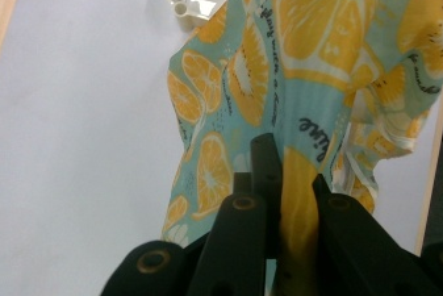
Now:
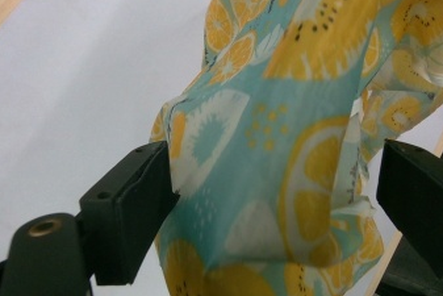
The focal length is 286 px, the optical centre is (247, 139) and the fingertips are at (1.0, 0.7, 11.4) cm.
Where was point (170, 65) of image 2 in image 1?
[148, 138]
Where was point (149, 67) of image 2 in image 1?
[128, 148]
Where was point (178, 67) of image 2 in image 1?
[157, 138]
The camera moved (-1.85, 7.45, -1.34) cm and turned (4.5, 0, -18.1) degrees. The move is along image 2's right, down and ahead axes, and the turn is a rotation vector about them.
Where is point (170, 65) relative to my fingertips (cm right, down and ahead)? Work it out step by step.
Same point in image 1: (148, 138)
Lens distortion: small
Corrected for the turn = (148, 138) rotated by (-4.5, 0, 18.1) degrees = (150, 129)
Disparity in y = 129 - 65 = 64 px
Pixels from centre = 129 - 139 = -10 px
Depth = (focal length * move down - pixels from centre * move ahead) / disparity = (286 * 7.45 - (-10) * (-1.34)) / 64 = (2130.7 - 13.4) / 64 = 2117.3 / 64 = 33.1 cm
Right of the camera ≈ -9.0 cm
Down from the camera ≈ -8.7 cm
Offset = (right, down, depth) - fingertips = (-9.0, -8.7, 33.1) - (1.0, 0.7, 11.4) = (-10.0, -9.4, 21.7) cm
Would the fingertips close on that exact spot? no
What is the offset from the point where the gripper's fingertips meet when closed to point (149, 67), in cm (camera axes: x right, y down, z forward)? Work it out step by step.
Same point in image 1: (128, 148)
Lens distortion: small
Corrected for the turn = (128, 148) rotated by (-4.5, 0, 18.1) degrees = (128, 133)
Disparity in y = 133 - 67 = 66 px
Pixels from centre = 133 - 139 = -6 px
Depth = (focal length * move down - pixels from centre * move ahead) / disparity = (286 * 7.45 - (-6) * (-1.34)) / 66 = (2130.7 - 8.04) / 66 = 2122.66 / 66 = 32.2 cm
Right of the camera = (x - centre x) * depth / focal length = (149 - 247) * 32.2 / 286 = -11.0 cm
Down from the camera = (y - centre y) * depth / focal length = (67 - 139) * 32.2 / 286 = -8.1 cm
Offset = (right, down, depth) - fingertips = (-11.0, -8.1, 32.2) - (1.0, 0.7, 11.4) = (-12.0, -8.8, 20.8) cm
Would the fingertips close on that exact spot? no
